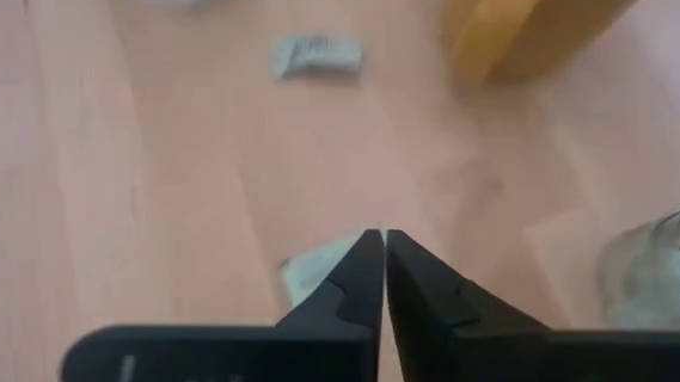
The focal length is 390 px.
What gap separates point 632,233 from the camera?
8.27 inches

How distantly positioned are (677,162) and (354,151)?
19.9 cm

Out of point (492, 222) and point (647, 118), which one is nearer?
point (492, 222)

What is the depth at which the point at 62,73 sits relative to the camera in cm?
23.2

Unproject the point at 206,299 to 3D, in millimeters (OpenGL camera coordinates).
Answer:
(-68, -55, -199)

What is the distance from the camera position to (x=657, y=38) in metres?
0.262

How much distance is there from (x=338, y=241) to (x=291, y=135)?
68mm

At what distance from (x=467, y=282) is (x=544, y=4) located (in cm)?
15.5

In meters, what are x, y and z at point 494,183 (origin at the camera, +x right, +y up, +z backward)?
(0.090, 0.005, -0.226)

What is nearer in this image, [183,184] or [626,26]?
[183,184]

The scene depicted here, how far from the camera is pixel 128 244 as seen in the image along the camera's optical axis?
20.5 cm

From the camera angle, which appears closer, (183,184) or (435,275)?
(435,275)

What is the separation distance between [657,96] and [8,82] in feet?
1.322

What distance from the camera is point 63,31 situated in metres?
0.241

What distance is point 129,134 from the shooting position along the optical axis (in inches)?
8.77

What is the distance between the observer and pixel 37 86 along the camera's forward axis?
0.229m

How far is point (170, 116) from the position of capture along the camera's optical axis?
22.7 cm

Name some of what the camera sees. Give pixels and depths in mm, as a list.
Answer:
- packet (314,270): 206 mm
